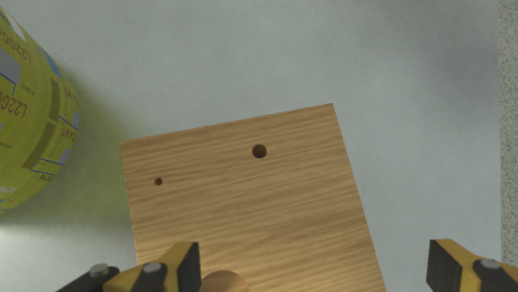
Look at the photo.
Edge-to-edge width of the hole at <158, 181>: 0.4 centimeters
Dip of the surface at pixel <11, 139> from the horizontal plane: 88°
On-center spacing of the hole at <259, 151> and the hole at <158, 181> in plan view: 5.8 centimeters
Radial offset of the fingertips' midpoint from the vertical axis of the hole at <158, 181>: 7.9 centimeters
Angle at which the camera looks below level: 75°
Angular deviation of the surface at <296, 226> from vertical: 90°
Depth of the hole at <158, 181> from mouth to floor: 0.6 centimeters
